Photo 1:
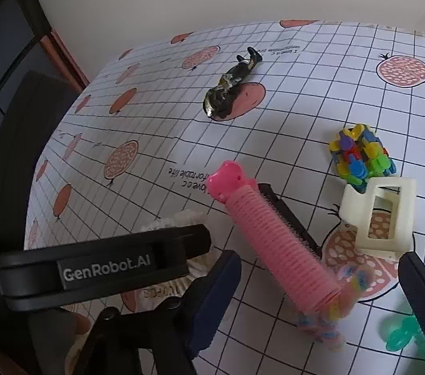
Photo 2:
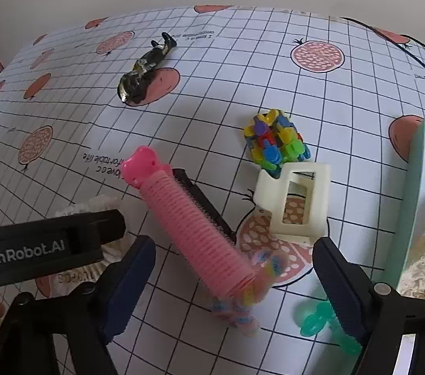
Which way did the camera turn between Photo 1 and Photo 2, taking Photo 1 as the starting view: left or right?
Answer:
Right
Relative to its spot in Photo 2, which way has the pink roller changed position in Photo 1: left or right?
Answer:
Right
